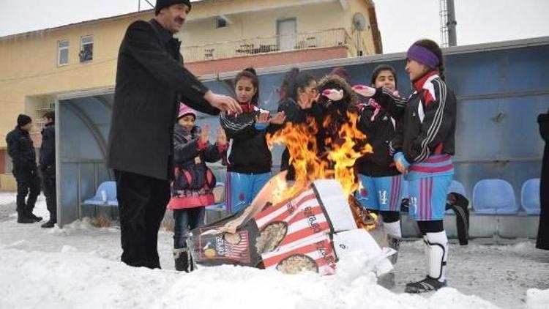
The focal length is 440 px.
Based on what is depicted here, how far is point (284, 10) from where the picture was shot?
21.9m

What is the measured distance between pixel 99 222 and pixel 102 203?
49cm

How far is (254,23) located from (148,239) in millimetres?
20998

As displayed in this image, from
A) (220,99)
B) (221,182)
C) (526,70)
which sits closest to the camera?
(220,99)

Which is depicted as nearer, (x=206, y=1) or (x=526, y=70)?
(x=526, y=70)

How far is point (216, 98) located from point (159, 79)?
1.19 feet

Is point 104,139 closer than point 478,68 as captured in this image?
No

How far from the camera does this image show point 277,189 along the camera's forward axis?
350cm

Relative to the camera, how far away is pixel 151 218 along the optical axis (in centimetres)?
303

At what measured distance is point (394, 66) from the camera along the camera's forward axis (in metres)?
6.50

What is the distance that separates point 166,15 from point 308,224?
5.70 ft

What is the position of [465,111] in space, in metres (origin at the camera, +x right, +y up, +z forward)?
(2.91, 0.65, 6.68)

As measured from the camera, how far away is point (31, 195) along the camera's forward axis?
927cm

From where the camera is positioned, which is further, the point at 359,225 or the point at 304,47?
the point at 304,47

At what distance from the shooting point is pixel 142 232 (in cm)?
289

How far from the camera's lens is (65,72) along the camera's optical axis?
2725cm

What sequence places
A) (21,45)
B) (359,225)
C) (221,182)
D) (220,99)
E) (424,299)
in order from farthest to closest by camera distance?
(21,45) → (221,182) → (359,225) → (220,99) → (424,299)

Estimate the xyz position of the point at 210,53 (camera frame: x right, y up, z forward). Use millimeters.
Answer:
(-3242, 5132, 22188)

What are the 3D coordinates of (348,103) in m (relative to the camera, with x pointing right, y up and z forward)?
(0.73, 0.50, 4.34)

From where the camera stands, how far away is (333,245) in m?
3.01

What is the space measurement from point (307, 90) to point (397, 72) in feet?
9.12

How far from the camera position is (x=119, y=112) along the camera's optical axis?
281cm

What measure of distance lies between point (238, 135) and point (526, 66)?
457 cm
